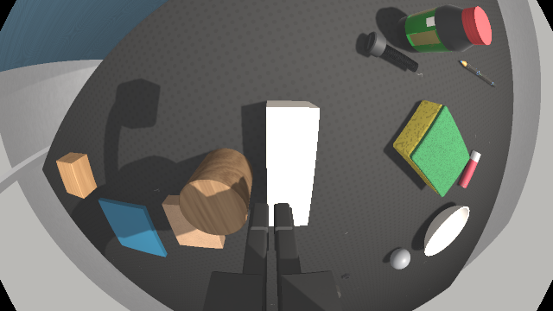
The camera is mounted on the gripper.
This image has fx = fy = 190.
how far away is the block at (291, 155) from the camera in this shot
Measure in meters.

Somewhere near 0.143 meters.

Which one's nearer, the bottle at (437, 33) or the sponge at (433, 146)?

The nearer one is the bottle.

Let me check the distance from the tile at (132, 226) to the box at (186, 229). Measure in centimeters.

11.6 centimeters or so.

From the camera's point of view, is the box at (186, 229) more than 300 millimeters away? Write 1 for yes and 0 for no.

0

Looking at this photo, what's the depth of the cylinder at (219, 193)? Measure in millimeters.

The camera is 128 millimeters from the cylinder at (219, 193).

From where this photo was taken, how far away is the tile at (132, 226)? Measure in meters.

It's 0.218 meters away.

